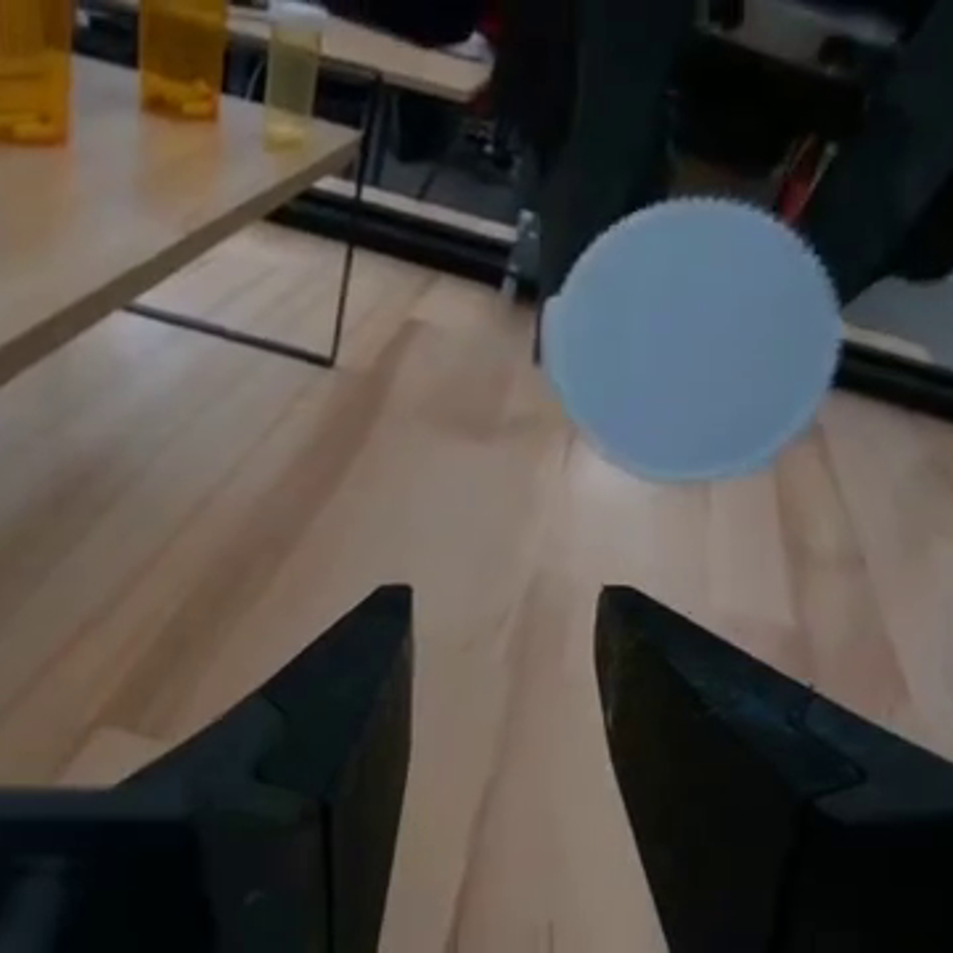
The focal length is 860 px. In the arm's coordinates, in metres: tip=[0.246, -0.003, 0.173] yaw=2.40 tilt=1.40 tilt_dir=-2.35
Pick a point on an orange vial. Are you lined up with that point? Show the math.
Orange vial: at (6, 117)
Going straight down, the gripper lands at: (518, 635)
Error right in the picture ≈ -0.185 m
Error up in the picture ≈ 0.278 m
Picture right, in the arm's axes = (cos(yaw), sin(yaw)) = (cos(2.40), sin(2.40)) = (-0.737, 0.675)
Picture up, in the arm's axes = (-sin(yaw), cos(yaw)) = (-0.675, -0.737)
Move = error right × picture right + error up × picture up = -0.185 × (-0.737, 0.675) + 0.278 × (-0.675, -0.737) = (-0.051, -0.330) m
New position = tip + move = (0.246, -0.003) + (-0.051, -0.330) = (0.195, -0.333) m
Distance to move = √((-0.051)² + (-0.330)²) = 0.334 m
Lined up (within 0.02 m)? 0.334 ≥ 0.02, so no
